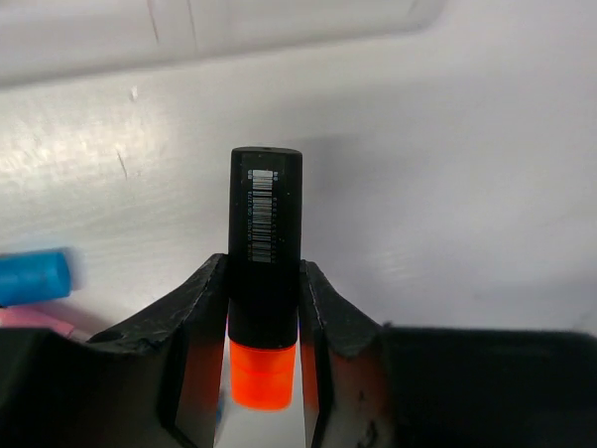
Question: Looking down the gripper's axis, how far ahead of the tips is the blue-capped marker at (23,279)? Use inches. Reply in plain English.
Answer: The blue-capped marker at (23,279) lies ahead of the gripper tips, along the gripper axis, by 0.7 inches.

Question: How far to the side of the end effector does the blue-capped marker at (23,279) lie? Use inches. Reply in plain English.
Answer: The side offset from the fingertips to the blue-capped marker at (23,279) works out to 4.8 inches to the left.

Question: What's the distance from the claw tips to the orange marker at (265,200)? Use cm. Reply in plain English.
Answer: The gap between the jaw tips and the orange marker at (265,200) is about 3.2 centimetres.

